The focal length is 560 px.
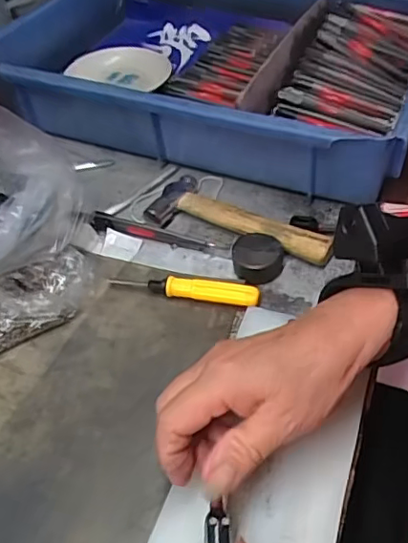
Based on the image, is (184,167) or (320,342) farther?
(184,167)

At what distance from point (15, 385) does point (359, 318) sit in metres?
0.237

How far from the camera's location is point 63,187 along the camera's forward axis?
1.409ft

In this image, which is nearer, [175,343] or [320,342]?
[320,342]

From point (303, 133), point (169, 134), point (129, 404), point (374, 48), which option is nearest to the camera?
point (129, 404)

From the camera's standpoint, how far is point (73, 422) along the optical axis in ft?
1.206

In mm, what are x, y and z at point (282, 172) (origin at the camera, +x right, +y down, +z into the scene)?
(68, -86, 482)

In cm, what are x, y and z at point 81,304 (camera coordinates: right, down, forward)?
(-9.0, 2.5, 42.3)

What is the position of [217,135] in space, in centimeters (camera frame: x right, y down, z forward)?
(1.2, -11.8, 48.0)

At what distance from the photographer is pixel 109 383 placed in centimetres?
38.4

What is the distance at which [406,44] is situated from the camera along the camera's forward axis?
582mm

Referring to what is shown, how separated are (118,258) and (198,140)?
129 millimetres

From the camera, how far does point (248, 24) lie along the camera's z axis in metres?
0.682

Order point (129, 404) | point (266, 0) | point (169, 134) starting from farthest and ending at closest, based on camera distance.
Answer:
point (266, 0), point (169, 134), point (129, 404)

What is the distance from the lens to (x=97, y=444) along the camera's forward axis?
0.355 metres

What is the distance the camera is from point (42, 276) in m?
0.443

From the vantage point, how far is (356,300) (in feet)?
1.000

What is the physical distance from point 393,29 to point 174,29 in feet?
0.972

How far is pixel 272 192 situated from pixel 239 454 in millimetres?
284

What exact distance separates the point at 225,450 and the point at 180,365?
0.116 m

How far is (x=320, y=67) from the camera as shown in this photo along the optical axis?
1.791ft

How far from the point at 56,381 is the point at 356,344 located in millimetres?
210

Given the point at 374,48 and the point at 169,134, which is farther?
the point at 374,48
